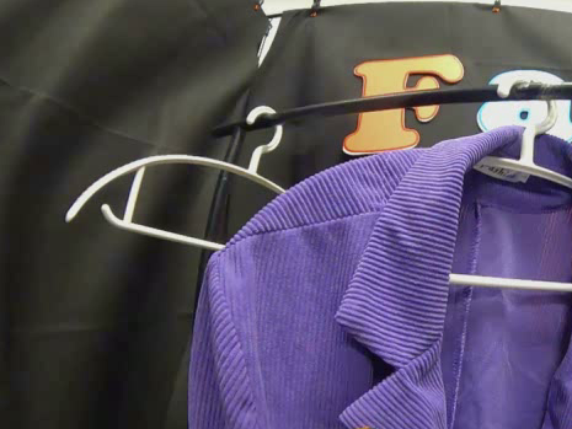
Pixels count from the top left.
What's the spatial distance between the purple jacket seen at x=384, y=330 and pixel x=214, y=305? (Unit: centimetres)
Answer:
8.9 cm
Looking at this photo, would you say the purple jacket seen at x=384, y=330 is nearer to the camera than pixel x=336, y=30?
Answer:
yes
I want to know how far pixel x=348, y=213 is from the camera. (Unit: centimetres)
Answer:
22.4 cm
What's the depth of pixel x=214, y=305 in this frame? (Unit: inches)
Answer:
7.7 in
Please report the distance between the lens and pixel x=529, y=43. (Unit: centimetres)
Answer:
79.5 cm
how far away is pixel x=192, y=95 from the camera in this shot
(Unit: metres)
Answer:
0.898 m
